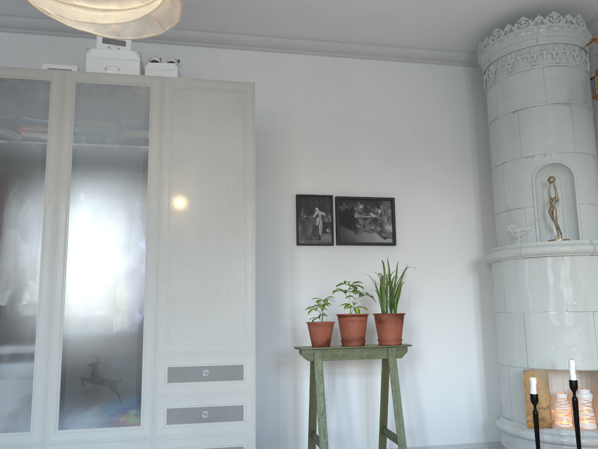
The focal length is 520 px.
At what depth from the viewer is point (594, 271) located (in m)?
2.90

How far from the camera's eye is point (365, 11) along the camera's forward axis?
128 inches

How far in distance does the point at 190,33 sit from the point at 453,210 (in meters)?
2.16

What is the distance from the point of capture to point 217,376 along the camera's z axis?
8.22 ft

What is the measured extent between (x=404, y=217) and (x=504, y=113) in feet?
3.01

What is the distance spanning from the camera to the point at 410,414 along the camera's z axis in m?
3.39

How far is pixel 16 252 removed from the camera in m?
4.96

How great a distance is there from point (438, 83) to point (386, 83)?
1.32ft

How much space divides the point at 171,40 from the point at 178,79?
94 centimetres

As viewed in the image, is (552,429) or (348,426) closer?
(552,429)

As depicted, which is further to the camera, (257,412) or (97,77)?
(257,412)

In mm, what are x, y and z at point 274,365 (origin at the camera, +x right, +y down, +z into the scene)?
(-158, 835, 3287)

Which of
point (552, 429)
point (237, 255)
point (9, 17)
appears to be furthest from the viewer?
point (9, 17)

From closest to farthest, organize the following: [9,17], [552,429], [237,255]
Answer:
[237,255] < [552,429] < [9,17]

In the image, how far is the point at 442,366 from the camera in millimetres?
3481

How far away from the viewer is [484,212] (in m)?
3.70

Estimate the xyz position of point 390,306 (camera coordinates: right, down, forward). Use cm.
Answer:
(53, 42, 303)

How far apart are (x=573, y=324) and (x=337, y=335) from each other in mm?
1382

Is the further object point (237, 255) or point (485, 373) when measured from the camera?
point (485, 373)

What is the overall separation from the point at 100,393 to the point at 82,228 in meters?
1.56

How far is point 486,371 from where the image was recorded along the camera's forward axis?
3.53 metres

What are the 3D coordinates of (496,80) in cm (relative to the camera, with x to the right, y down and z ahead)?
(127, -99, 335)

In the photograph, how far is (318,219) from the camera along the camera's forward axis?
3467 mm
